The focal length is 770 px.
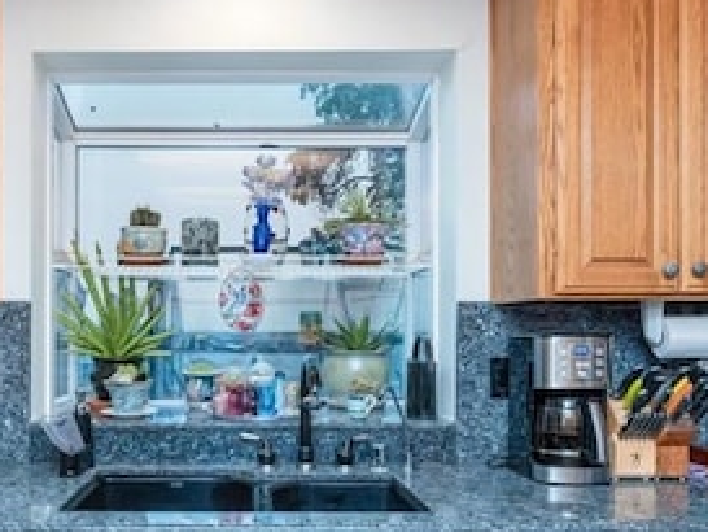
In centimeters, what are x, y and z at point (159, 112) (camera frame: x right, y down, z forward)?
(-62, -47, 242)

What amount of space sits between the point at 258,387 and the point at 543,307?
2.70ft

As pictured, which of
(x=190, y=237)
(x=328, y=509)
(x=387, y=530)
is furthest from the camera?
(x=190, y=237)

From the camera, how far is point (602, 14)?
1989 mm

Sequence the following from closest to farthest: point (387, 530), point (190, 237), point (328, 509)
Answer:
point (387, 530) < point (328, 509) < point (190, 237)

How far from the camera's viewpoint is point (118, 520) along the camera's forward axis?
4.61 ft

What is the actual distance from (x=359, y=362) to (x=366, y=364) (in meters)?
0.02

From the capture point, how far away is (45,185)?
217 cm

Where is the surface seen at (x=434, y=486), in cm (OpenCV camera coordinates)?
(18, 52, 182)

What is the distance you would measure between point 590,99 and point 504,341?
65 centimetres

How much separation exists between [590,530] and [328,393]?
3.15ft

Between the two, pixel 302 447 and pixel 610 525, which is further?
pixel 302 447

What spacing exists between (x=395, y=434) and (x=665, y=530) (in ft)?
2.53

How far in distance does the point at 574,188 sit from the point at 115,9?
130 cm

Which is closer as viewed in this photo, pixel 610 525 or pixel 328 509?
pixel 610 525

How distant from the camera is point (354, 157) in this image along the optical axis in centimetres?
251

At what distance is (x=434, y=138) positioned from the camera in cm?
240

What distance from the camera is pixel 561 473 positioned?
6.14 feet

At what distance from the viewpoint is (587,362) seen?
1.90 metres

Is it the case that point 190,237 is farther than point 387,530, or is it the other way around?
point 190,237

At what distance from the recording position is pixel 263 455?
6.55 feet

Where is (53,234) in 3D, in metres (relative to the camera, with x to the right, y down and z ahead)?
(-0.90, -0.09, 2.23)

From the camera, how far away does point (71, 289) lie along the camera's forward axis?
7.43 feet
